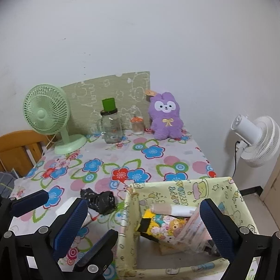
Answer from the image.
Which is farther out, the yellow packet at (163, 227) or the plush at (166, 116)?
That's the plush.

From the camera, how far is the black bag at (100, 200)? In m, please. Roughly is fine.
That's 0.30m.

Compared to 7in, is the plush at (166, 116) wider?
no

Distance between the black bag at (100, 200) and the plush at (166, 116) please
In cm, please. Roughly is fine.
42cm or so.

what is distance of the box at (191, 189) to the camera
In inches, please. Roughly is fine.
10in.

